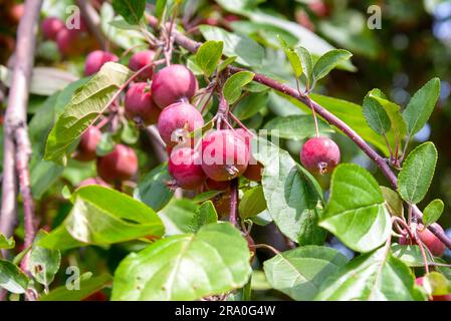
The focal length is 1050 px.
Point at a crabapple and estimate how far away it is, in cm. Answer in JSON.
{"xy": [253, 163], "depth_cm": 55.1}
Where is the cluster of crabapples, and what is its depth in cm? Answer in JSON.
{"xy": [179, 128], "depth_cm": 54.1}
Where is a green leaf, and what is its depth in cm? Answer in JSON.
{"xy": [185, 266], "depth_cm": 46.5}
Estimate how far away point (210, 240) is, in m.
0.477
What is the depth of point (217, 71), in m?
0.578
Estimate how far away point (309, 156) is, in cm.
54.8
